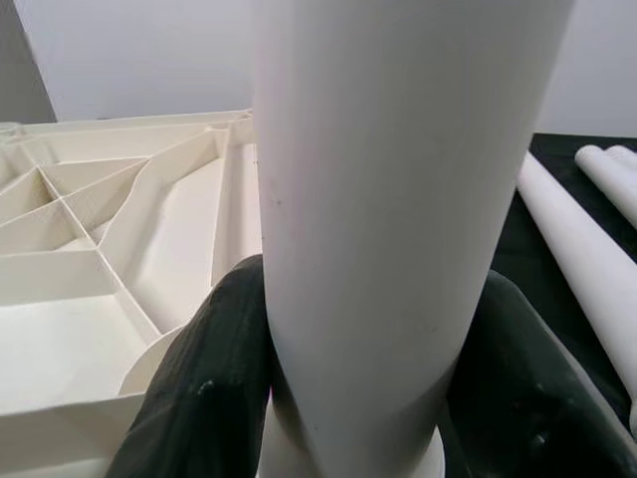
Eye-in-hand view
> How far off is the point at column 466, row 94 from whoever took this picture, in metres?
0.047
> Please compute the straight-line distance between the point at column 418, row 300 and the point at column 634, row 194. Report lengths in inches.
14.9
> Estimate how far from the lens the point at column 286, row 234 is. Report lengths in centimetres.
5.5
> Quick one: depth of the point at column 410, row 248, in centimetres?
5.1
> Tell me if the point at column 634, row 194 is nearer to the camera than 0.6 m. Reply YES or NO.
YES
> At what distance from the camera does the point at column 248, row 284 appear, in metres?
0.071
